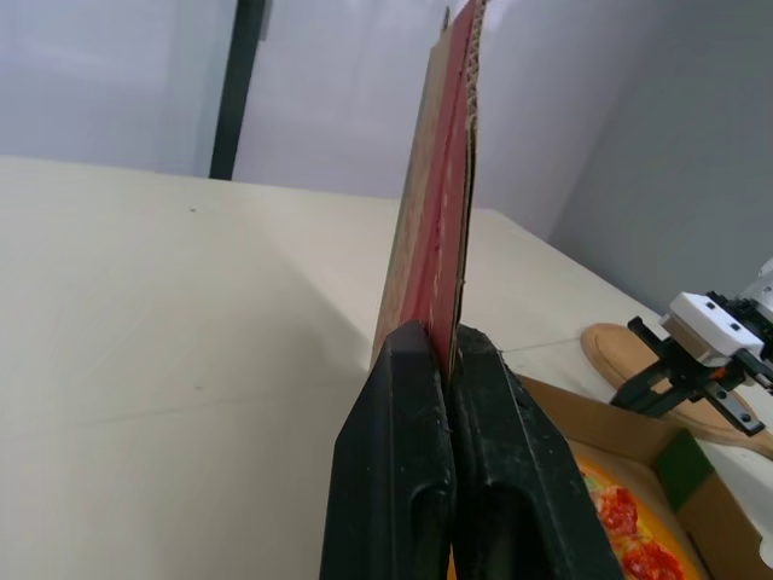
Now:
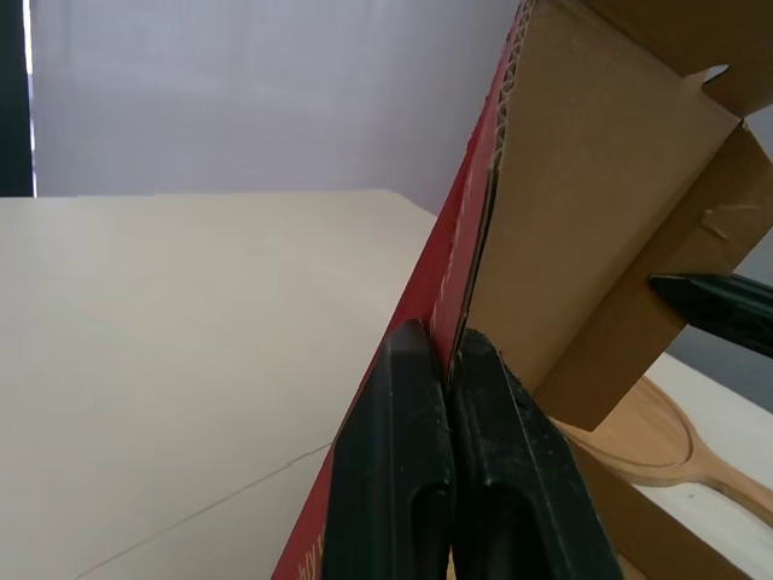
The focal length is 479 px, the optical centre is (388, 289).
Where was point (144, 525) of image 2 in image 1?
[357, 380]
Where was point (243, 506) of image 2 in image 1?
hidden
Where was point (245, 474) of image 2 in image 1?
hidden
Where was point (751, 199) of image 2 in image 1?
out of view
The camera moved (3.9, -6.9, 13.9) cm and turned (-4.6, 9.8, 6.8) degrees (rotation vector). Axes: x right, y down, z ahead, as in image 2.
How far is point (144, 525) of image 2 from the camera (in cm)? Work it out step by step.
Match in image 1: (357, 380)
Lens distortion: small
Corrected for the turn = (357, 380) rotated by (4.6, -9.8, -6.8) degrees = (283, 350)
Shift in y = 350 - 525 = -175 px
Pixels from centre = 350 - 289 = 61 px
Depth = (focal length * move down - pixels from centre * move ahead) / shift = (479 * (-6.9) - 61 * 13.9) / (-175) = (-3305.1 - 847.9) / (-175) = -4153 / (-175) = 23.7 cm
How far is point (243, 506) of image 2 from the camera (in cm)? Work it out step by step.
Match in image 1: hidden, so can't triangulate
Depth by eye ≈ 25.2 cm
